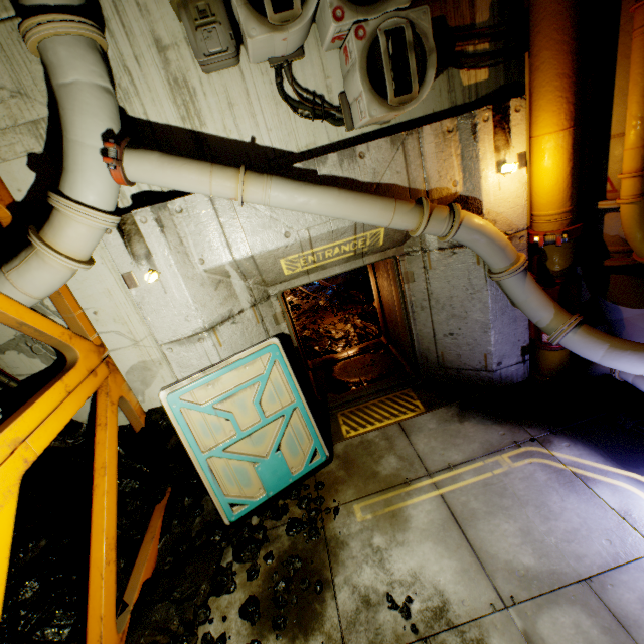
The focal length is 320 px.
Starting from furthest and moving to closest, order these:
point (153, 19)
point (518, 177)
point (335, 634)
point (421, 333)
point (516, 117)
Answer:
point (421, 333)
point (518, 177)
point (516, 117)
point (153, 19)
point (335, 634)

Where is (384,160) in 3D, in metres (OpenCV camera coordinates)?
(0.76, -1.94, 3.88)

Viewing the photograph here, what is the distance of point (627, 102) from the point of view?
3324 mm

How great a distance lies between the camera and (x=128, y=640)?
3289mm

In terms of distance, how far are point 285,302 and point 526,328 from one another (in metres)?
4.22

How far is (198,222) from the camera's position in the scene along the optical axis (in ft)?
12.5

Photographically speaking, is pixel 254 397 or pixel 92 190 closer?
pixel 92 190

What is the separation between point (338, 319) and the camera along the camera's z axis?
9000mm

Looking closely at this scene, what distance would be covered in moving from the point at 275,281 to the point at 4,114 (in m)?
3.37

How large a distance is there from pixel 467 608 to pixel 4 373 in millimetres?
5789

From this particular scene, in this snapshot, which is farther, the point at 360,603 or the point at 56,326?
the point at 56,326

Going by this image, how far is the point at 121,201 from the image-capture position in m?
3.86

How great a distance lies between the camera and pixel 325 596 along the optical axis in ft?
10.9

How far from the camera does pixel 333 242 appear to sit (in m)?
4.29

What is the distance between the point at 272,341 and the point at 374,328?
4057 mm

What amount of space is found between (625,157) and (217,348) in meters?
5.18

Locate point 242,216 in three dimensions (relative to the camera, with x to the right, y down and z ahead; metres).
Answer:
(-0.96, -1.26, 3.86)

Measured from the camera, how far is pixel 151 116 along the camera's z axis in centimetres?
360

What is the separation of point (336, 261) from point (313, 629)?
4183 millimetres

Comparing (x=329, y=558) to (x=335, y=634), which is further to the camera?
(x=329, y=558)

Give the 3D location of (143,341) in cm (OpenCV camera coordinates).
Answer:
(-250, 28, 452)

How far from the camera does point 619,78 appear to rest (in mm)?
3600

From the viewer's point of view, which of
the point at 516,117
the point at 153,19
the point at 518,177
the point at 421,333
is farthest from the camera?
the point at 421,333
